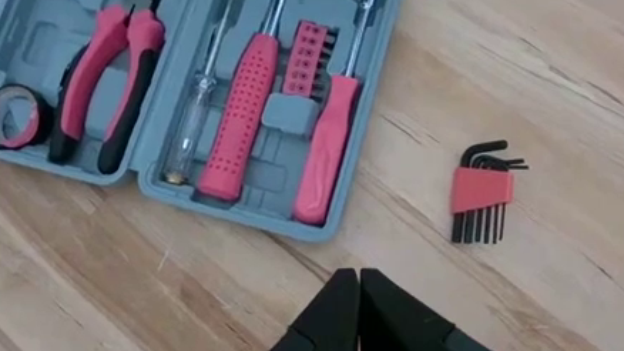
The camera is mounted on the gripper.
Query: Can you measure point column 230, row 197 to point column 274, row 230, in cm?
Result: 3.5 centimeters
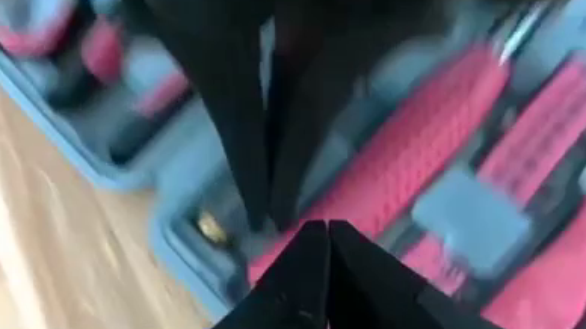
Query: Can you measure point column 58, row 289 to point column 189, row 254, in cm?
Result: 6.0 centimeters
